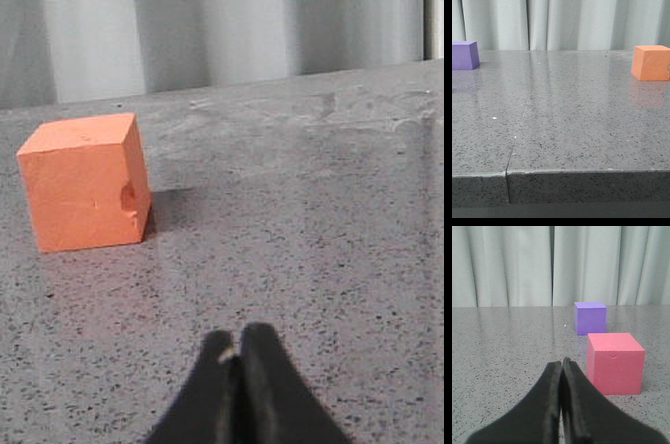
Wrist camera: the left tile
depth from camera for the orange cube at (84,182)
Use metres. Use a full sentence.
The distance from the camera to the orange cube at (84,182) is 0.377 metres.

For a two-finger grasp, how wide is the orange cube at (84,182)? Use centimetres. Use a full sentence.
The orange cube at (84,182) is roughly 7.2 centimetres across.

